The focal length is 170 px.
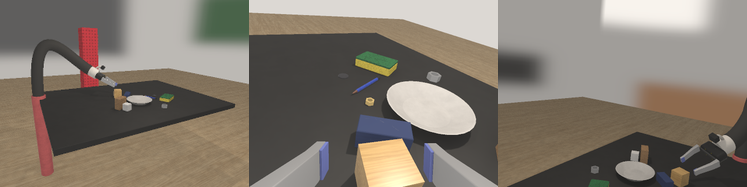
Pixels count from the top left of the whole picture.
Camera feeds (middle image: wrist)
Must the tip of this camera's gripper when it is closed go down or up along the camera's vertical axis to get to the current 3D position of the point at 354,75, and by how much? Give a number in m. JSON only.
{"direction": "up", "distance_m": 0.096}

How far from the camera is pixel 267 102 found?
11.52 inches

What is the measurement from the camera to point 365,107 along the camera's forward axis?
31.9cm

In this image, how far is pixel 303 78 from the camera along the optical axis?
37.8cm

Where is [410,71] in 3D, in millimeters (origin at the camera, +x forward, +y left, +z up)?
(500, -112, 67)

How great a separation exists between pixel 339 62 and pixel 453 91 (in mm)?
319

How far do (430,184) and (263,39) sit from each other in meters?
0.632

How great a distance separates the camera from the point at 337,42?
0.631 metres

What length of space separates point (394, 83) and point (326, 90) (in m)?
0.168

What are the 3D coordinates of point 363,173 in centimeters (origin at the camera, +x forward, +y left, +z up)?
(15.7, 0.9, -7.6)

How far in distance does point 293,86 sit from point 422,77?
33.3 centimetres

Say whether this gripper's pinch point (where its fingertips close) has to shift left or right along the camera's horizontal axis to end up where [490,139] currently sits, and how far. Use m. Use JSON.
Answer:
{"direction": "right", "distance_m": 0.203}

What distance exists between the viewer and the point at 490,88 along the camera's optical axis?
1.565ft

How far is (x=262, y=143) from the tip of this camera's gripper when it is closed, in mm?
174

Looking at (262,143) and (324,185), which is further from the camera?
(262,143)

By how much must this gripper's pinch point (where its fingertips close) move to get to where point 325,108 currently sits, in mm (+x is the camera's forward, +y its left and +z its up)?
(165, 88, 24)

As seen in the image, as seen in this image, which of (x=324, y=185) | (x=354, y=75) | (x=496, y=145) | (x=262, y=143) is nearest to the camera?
(x=324, y=185)

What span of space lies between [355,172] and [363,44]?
537 mm

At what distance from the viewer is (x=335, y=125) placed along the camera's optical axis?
0.268 meters

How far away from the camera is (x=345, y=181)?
195mm

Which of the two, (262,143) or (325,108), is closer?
(262,143)

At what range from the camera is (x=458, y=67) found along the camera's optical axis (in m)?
2.462

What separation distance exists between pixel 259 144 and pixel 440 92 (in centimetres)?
34.7

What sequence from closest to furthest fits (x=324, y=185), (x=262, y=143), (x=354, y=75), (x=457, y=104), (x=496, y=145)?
(x=324, y=185) → (x=262, y=143) → (x=496, y=145) → (x=457, y=104) → (x=354, y=75)

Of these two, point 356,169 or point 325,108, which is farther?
point 325,108

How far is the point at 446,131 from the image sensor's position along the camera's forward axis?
0.877 ft

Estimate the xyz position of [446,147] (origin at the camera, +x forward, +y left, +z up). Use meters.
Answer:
(0.261, -0.114, -0.085)
